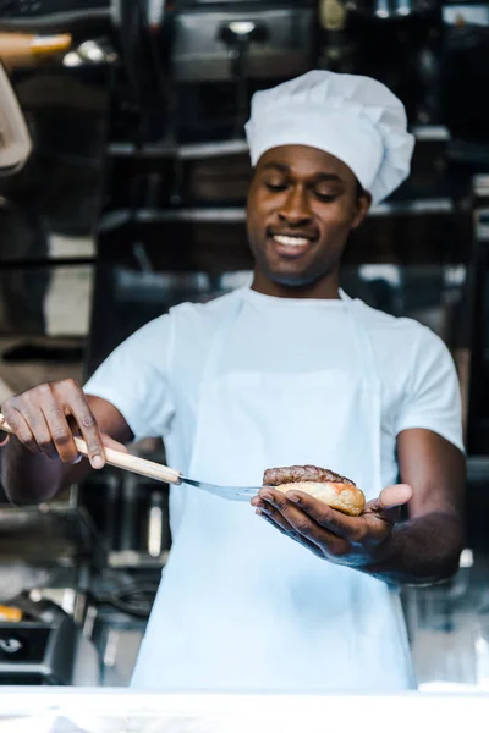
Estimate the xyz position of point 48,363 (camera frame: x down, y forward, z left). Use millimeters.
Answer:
(-6, 2514, 417)

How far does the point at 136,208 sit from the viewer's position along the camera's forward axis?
2.45 m

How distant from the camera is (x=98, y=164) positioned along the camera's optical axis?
2375mm

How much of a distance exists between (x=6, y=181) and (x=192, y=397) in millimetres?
716

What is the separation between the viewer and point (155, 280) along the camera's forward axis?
8.29 feet

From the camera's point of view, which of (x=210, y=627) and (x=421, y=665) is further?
(x=421, y=665)

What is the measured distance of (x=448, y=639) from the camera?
2514mm

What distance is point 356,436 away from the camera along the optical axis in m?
1.69

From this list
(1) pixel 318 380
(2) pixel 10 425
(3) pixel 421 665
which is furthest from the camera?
(3) pixel 421 665

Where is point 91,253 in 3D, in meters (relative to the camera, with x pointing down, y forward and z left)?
(-0.24, 2.52, 0.33)

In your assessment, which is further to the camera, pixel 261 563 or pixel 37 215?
pixel 37 215

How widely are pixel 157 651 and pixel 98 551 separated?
1.10m

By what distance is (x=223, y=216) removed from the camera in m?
2.37

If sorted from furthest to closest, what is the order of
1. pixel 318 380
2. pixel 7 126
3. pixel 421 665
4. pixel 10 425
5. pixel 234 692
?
pixel 421 665 > pixel 7 126 > pixel 318 380 > pixel 10 425 > pixel 234 692

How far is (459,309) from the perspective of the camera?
8.16ft

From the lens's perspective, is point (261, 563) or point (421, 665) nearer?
point (261, 563)

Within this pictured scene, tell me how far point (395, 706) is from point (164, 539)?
5.47ft

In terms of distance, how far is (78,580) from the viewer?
8.64ft

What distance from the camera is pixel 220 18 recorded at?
85.0 inches

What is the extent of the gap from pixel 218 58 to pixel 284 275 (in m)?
0.58

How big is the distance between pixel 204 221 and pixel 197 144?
0.16 metres

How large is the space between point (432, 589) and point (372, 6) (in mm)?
1230

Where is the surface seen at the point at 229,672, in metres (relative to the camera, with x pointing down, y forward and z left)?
(0.40, 1.54, 0.02)
